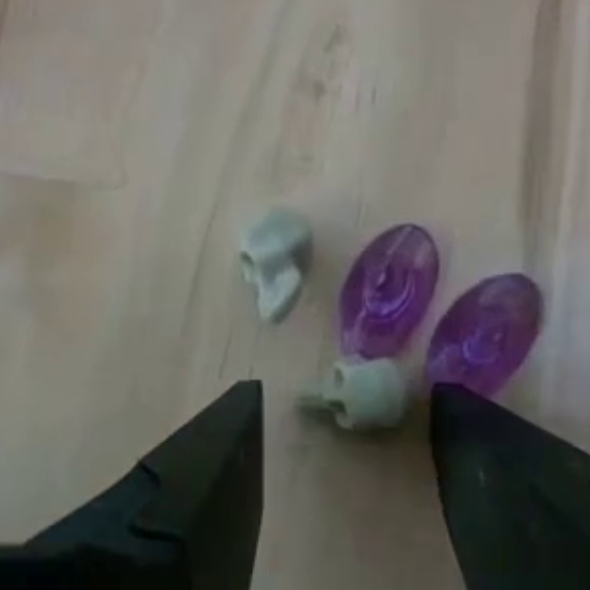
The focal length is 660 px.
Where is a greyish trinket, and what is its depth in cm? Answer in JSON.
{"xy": [368, 397], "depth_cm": 10.7}
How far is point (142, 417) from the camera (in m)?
0.12
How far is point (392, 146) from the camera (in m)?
0.12
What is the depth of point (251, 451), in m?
0.09
